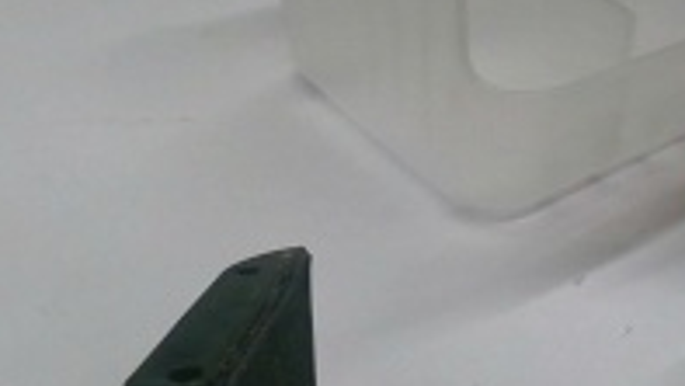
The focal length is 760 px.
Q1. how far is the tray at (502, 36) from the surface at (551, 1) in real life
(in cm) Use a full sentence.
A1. The straight-line distance between the surface at (551, 1) and the tray at (502, 36) is 3.0 centimeters.

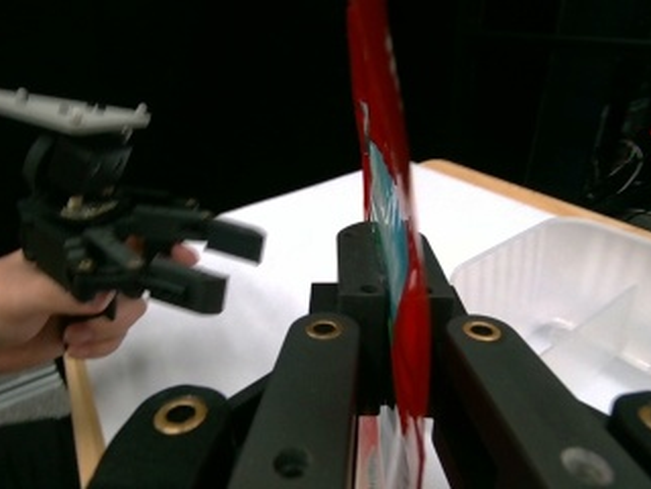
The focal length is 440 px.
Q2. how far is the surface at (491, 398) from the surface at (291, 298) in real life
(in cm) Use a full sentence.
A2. The straight-line distance between the surface at (291, 298) and the surface at (491, 398) is 36.6 centimeters.

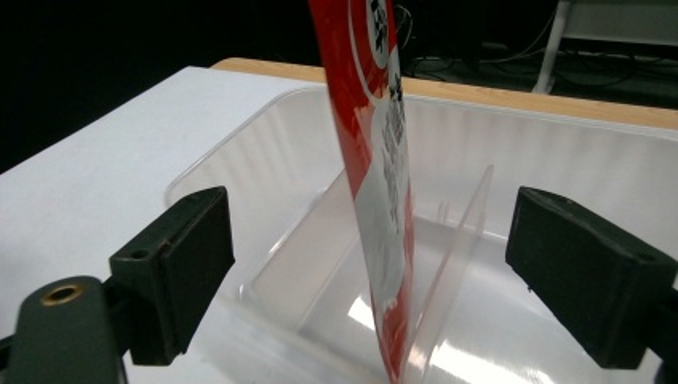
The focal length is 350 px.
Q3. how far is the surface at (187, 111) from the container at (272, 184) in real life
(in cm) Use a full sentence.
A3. The straight-line distance between the container at (272, 184) and the surface at (187, 111) is 27.6 centimeters.

